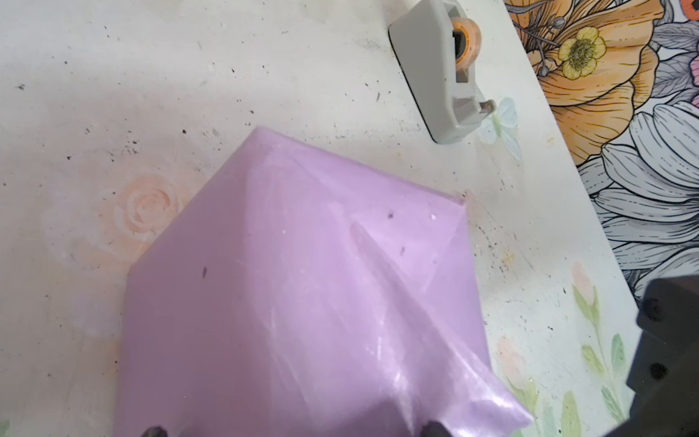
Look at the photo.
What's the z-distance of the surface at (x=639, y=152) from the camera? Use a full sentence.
The distance from the camera to the surface at (x=639, y=152) is 61.2cm.
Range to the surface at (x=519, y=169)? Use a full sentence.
Looking through the camera, the surface at (x=519, y=169) is about 48.7cm away.
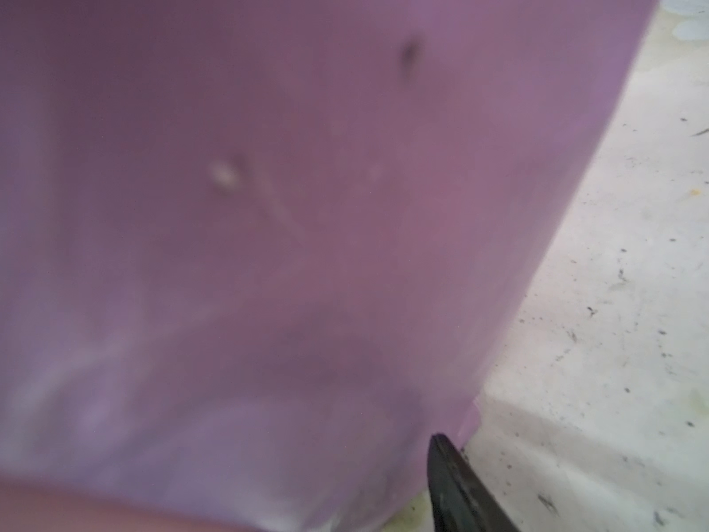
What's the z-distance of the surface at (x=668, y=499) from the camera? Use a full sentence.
The distance from the camera to the surface at (x=668, y=499) is 10.5cm.
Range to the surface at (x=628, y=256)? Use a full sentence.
Looking through the camera, the surface at (x=628, y=256) is about 15.8cm away.
